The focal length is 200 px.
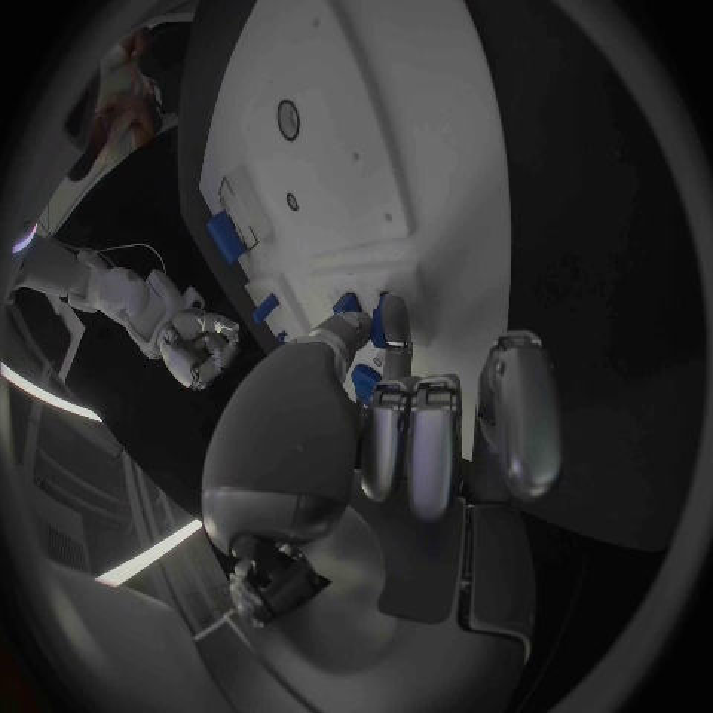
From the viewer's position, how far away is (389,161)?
7.6 centimetres

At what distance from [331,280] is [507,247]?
126 mm

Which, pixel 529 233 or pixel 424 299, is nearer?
pixel 529 233

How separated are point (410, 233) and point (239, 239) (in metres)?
0.244

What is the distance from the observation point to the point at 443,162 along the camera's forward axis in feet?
0.227

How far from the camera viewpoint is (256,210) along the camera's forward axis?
6.44 inches

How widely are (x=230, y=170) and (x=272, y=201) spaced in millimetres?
81

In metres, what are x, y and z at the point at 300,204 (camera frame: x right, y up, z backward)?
(-0.042, 0.088, -0.126)

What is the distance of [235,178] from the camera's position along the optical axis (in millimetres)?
142

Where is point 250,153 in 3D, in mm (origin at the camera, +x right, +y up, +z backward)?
(-96, 144, -127)

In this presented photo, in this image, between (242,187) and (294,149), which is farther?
(242,187)

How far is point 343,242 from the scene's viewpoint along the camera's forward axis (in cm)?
12.7

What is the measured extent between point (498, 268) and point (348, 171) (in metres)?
0.087

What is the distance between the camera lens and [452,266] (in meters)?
0.099

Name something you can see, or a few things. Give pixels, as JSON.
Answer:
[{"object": "small blue peg", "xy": [379, 324]}]

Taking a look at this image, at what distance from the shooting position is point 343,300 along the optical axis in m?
0.152

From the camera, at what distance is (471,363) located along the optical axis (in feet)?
0.428

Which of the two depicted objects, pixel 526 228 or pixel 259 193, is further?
pixel 259 193
